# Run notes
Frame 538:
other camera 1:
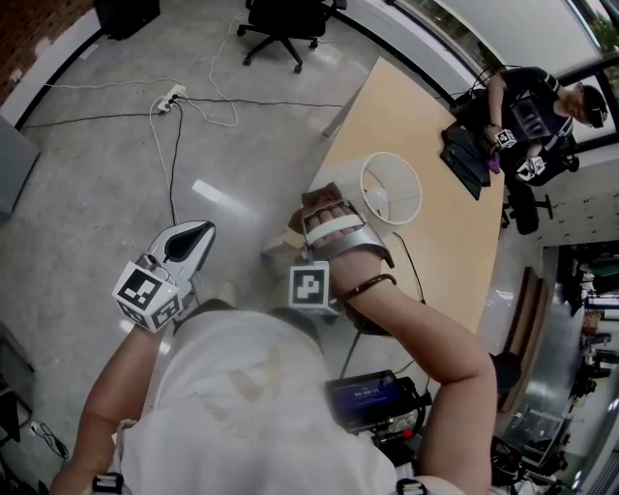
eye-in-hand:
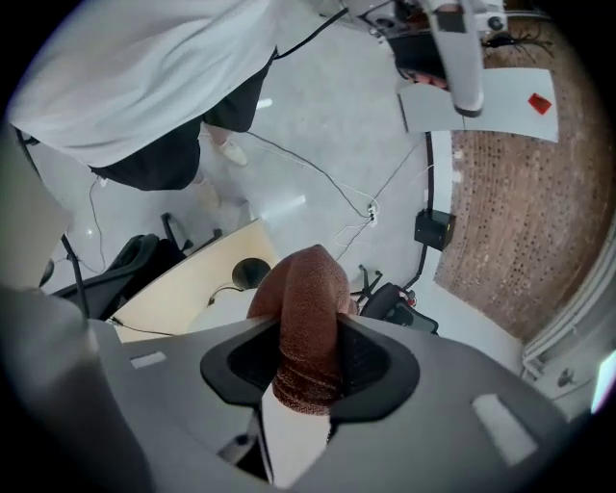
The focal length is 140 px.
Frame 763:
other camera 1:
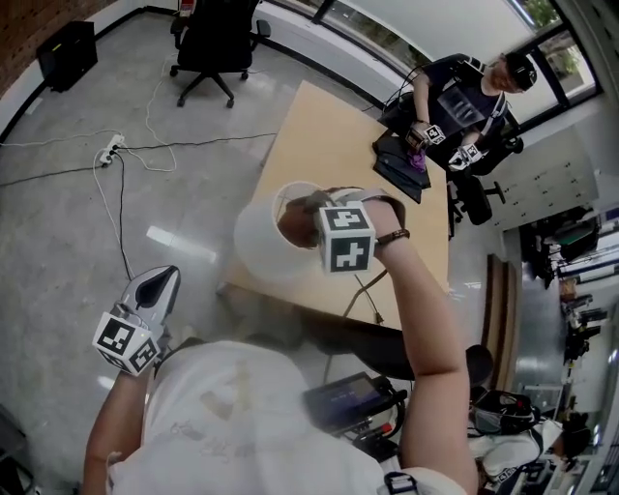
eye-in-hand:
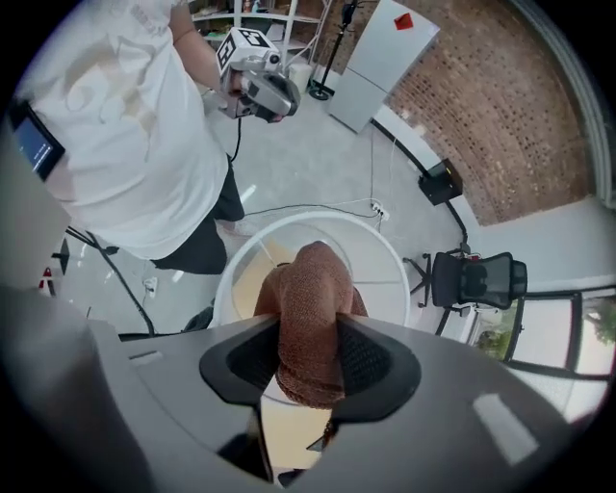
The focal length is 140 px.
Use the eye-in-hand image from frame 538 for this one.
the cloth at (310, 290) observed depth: 3.7 inches
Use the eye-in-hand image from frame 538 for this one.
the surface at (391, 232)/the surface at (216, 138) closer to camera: The surface at (216, 138)
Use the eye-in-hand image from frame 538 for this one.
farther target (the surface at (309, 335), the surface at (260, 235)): The surface at (260, 235)
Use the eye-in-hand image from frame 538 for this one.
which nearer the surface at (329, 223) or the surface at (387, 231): The surface at (329, 223)
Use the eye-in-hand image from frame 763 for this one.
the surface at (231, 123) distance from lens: 48.0 inches
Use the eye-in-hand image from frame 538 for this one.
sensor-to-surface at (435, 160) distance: 57.9 inches
